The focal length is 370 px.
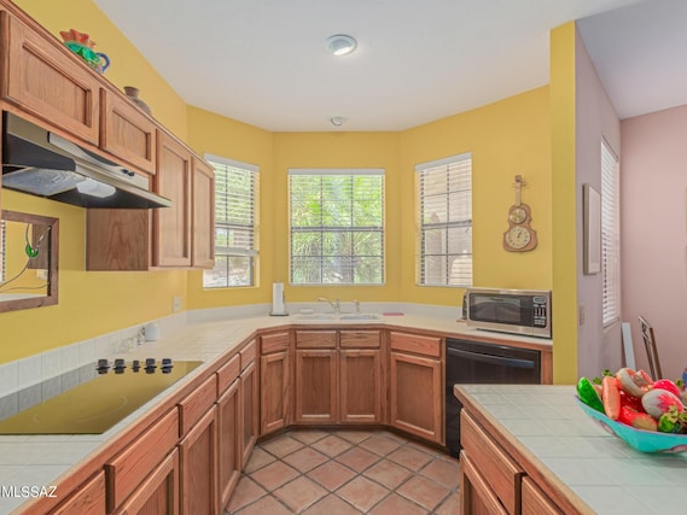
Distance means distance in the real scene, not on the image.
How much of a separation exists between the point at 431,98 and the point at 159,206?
2283 millimetres

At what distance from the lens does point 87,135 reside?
54.1 inches

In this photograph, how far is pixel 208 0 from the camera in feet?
6.20

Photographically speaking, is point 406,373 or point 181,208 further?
point 406,373

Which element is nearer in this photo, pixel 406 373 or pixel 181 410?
pixel 181 410

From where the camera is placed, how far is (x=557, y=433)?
111 centimetres

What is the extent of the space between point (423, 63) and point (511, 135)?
102 cm

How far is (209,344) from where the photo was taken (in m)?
2.28

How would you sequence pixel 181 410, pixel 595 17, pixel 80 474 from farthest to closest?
pixel 595 17 > pixel 181 410 > pixel 80 474

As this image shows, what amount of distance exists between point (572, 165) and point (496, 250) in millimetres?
1140

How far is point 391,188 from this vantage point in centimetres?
373

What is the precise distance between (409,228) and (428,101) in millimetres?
1164

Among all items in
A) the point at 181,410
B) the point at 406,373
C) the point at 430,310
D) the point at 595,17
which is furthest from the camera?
the point at 430,310

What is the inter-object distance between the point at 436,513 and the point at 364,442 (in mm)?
883

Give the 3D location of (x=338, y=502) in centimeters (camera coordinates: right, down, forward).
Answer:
(-3, 146, 219)

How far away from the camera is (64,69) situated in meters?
1.26

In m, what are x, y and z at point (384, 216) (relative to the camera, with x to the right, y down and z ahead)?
(0.42, -0.42, 3.72)

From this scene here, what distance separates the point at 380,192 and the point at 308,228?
0.82 meters

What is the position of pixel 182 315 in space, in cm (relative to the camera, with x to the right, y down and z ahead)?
(-131, 47, 298)

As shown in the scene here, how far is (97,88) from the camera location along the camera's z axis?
144cm

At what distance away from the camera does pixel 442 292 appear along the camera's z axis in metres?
3.42

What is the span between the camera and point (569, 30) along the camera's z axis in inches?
82.3
